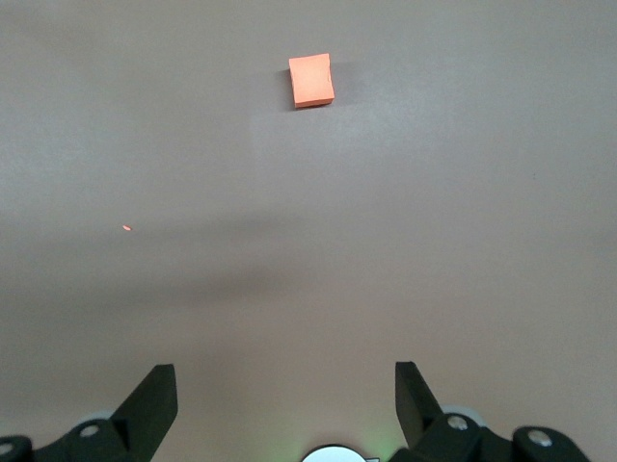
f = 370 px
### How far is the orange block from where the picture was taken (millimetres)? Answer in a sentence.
Measured from the camera, the orange block is 552 mm away.

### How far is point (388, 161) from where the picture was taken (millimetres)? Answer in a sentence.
Along the camera's viewing axis, point (388, 161) is 626 mm out.

